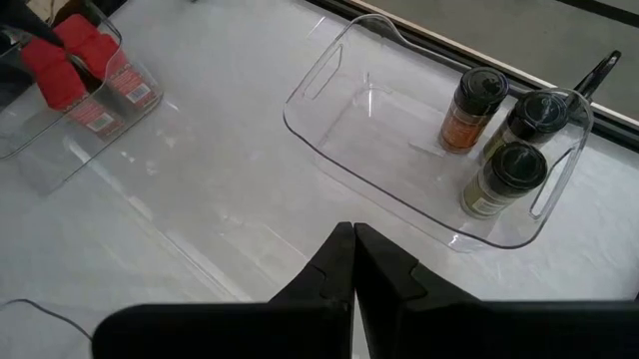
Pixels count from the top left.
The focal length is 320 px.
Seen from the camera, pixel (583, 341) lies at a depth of 3.6 centimetres.
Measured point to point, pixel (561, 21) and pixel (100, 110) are 179.0 centimetres apart.
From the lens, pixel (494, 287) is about 34.0 centimetres away.
